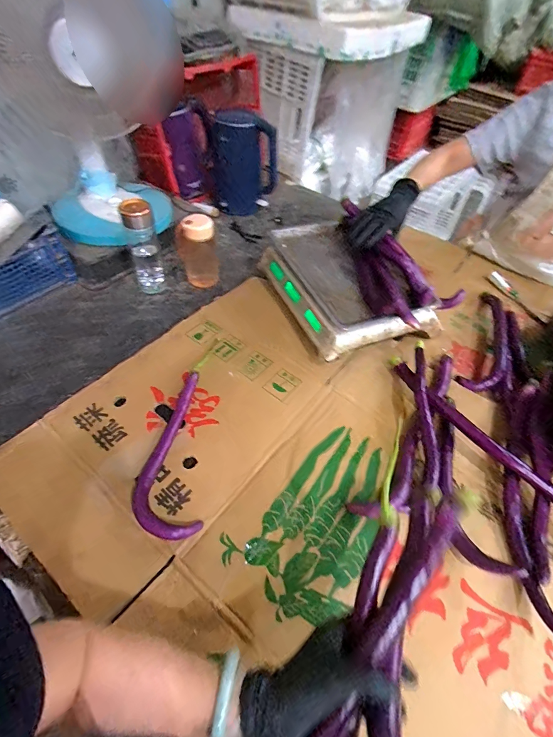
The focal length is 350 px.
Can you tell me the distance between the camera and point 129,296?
0.835 metres

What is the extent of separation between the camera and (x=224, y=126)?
36.10 inches

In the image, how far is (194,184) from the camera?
40.93 inches

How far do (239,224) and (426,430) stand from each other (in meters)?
0.822

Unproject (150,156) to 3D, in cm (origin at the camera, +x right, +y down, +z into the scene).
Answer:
(-36.1, -60.9, 101.5)

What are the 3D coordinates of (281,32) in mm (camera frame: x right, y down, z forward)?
(14, -912, 959)

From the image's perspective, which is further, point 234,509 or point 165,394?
point 165,394

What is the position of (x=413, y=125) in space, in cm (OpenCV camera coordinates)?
(66.4, -118.1, 171.4)

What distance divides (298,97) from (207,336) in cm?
82.9

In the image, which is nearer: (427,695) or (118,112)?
(427,695)

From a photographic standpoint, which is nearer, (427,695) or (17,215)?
(427,695)

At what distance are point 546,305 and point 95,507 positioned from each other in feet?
3.329

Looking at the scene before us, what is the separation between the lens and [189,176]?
103.3cm

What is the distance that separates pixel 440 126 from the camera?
186.0 centimetres

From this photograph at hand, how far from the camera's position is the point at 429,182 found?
33.77 inches

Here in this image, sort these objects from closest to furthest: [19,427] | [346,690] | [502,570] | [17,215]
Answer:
1. [346,690]
2. [502,570]
3. [19,427]
4. [17,215]

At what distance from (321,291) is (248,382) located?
235mm

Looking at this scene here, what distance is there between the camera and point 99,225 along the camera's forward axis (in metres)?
0.852

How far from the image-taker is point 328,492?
1.773 feet

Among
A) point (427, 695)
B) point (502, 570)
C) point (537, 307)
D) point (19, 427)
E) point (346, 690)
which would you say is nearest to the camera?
point (346, 690)

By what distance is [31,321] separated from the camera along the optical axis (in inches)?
30.03

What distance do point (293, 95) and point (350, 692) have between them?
132.7 cm

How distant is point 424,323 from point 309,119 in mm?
803
